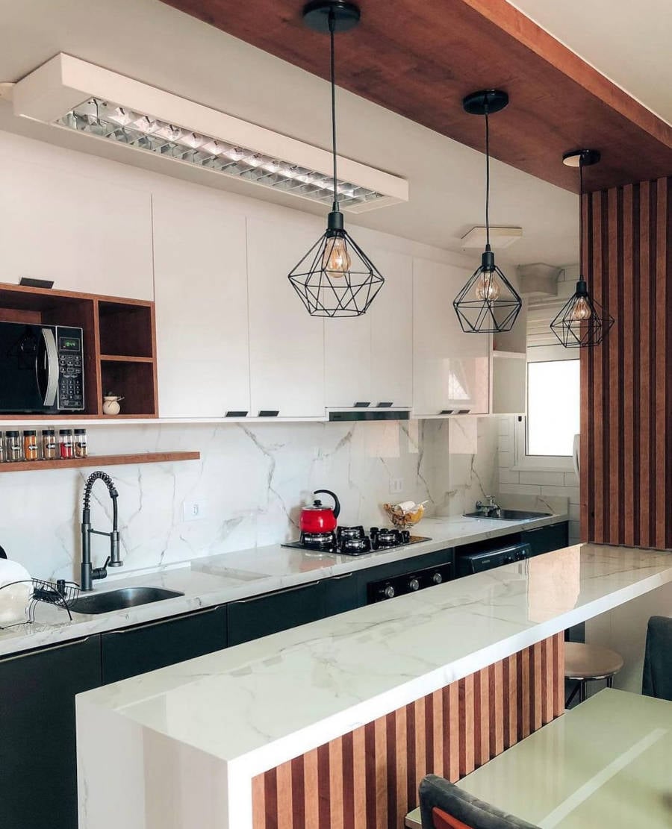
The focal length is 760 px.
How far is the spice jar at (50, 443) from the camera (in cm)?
289.5
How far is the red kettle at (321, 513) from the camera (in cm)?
393.9
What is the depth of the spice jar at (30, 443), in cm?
277.0
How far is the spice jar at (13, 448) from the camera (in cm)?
273.8
